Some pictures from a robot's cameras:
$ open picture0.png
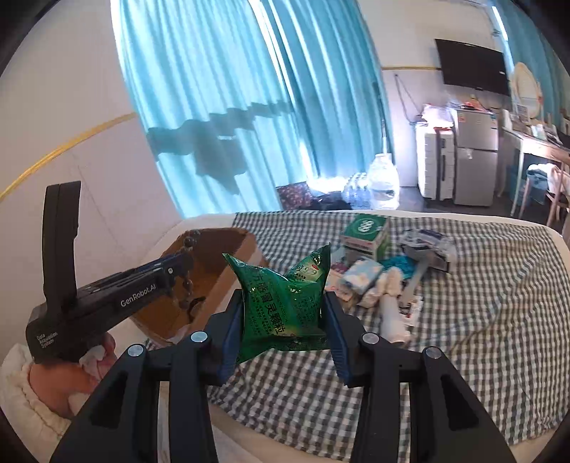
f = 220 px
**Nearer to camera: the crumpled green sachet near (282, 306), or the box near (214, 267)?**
the crumpled green sachet

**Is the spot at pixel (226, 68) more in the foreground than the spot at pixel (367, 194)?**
yes

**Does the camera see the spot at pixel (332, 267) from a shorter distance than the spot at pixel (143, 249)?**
yes

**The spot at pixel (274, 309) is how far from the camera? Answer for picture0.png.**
4 inches

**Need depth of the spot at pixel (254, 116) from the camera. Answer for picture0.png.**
57 inches

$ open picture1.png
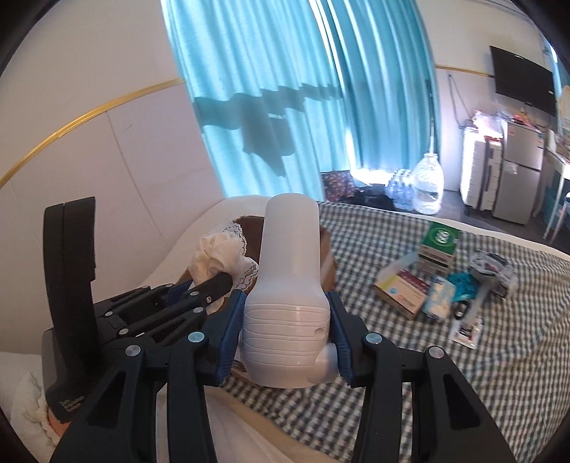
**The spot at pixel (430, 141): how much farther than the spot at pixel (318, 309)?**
58 inches

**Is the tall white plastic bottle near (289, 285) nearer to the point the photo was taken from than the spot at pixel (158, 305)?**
yes

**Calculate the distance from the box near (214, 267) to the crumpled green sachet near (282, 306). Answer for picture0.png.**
21 inches

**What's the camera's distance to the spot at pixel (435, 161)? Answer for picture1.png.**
50 inches

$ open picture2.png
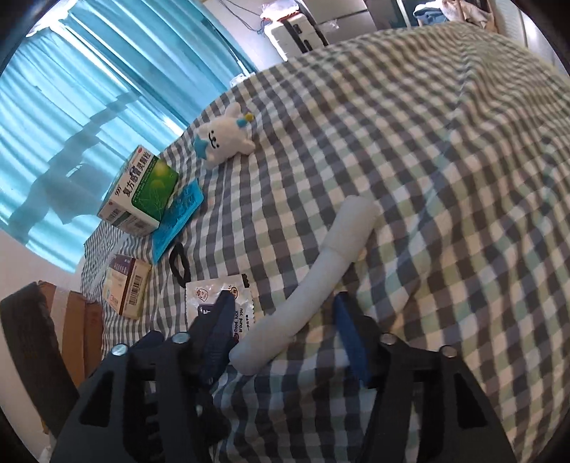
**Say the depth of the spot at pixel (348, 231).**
5 inches

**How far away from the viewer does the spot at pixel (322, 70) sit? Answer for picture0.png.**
64 inches

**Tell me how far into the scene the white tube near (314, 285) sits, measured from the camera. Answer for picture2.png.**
4 inches

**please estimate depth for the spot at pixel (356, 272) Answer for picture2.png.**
4 inches

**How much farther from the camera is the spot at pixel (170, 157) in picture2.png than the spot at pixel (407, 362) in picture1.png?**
10 inches

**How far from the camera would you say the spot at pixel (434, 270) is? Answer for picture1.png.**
15 inches

